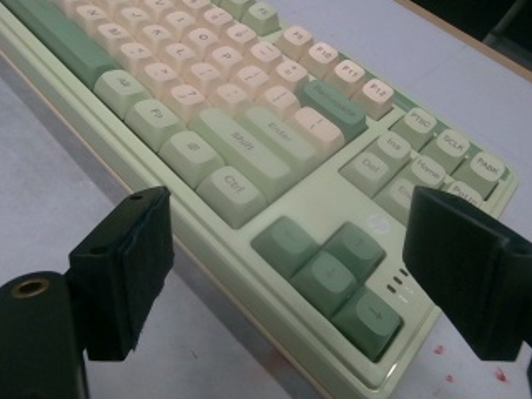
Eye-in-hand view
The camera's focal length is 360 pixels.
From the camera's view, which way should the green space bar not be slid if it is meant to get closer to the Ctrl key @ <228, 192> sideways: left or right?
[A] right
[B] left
B
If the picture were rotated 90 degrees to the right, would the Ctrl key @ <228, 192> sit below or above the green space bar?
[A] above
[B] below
B
